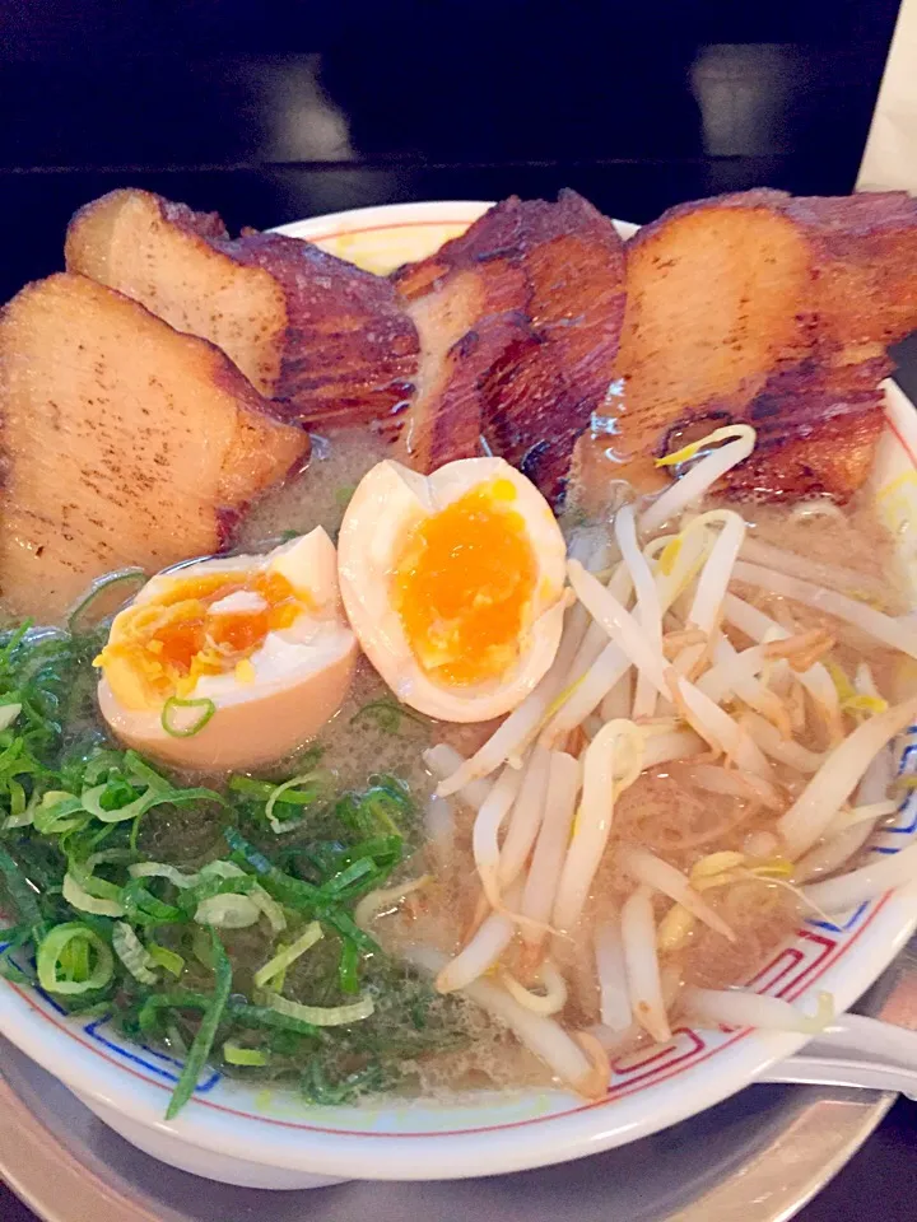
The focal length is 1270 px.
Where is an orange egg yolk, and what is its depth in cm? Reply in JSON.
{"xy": [466, 587], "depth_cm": 25.0}
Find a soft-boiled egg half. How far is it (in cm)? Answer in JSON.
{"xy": [455, 583], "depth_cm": 25.1}
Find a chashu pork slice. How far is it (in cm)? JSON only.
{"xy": [257, 304], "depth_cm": 29.5}
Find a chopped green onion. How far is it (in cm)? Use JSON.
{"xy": [204, 1031], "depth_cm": 20.9}
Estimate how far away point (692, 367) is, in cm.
28.7
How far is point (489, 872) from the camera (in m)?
0.231
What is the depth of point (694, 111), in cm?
37.7
